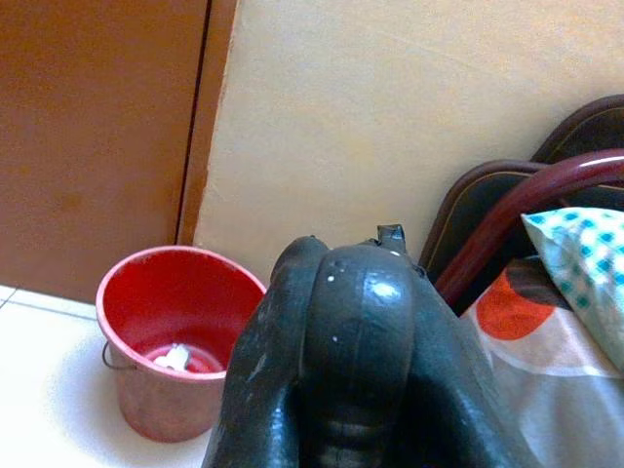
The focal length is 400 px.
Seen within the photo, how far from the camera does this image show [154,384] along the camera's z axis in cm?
61.6

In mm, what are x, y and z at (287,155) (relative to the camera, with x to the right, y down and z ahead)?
(-43, -130, 685)

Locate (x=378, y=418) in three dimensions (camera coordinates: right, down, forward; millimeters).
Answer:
(10, 28, 58)

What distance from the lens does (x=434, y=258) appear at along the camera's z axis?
713mm

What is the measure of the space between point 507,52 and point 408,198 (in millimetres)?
274

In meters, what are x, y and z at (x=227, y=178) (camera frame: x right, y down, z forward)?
(-0.154, -0.095, 0.722)

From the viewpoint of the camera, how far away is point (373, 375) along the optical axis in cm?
5.7

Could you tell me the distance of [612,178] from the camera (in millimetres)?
543

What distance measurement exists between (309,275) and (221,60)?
23.91 inches

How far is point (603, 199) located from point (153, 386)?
72.6 centimetres

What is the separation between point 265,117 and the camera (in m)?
0.648

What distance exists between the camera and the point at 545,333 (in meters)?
0.497

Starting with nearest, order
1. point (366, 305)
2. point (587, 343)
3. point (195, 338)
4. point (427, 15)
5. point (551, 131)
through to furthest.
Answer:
point (366, 305) < point (587, 343) < point (427, 15) < point (551, 131) < point (195, 338)

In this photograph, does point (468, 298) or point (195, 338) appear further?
point (195, 338)

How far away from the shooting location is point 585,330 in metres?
0.470

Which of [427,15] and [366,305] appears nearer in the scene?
[366,305]

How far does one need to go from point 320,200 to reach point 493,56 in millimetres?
358

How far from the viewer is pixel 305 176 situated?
27.88 inches

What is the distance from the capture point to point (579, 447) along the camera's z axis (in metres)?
0.423

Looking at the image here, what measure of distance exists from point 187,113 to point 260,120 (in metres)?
0.121

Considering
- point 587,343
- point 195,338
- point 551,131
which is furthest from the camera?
point 195,338

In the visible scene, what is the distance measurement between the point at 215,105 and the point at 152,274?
349mm

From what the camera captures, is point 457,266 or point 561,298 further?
point 457,266
